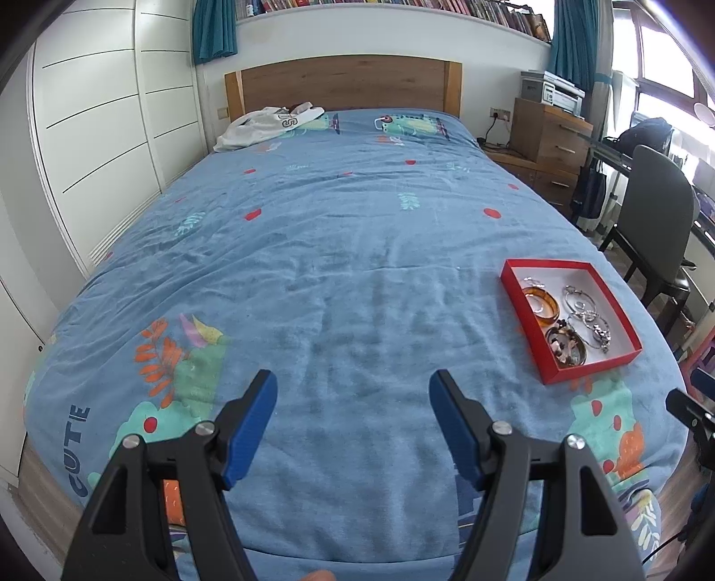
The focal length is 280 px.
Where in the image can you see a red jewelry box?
(588, 371)

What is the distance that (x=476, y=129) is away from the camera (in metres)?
1.551

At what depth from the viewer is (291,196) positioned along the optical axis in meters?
0.613

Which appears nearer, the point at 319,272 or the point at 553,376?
the point at 553,376

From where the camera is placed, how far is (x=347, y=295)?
0.379 metres

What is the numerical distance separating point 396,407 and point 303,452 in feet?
0.346

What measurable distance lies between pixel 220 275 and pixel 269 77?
5.601 feet

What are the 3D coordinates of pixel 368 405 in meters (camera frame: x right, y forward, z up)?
(0.015, 0.271, -0.108)

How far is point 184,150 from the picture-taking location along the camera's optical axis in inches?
53.62

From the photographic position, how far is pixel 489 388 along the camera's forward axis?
0.271 m

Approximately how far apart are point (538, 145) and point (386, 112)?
101.0cm

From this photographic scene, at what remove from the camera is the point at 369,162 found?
0.815m

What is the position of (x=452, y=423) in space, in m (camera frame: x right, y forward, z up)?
(0.036, 0.089, -0.045)

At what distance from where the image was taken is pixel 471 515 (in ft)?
0.602

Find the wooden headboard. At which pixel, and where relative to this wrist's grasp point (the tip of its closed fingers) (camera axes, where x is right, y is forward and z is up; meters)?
(344, 87), offset (-0.058, 1.234, 1.395)

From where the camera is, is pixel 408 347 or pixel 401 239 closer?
pixel 408 347

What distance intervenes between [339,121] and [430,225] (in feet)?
3.595

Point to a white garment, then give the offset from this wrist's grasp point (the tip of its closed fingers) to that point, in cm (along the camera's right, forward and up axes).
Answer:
[268,123], offset (-45.3, 106.0, 98.0)

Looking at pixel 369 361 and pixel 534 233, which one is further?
pixel 534 233

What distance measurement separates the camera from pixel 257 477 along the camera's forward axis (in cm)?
21.4
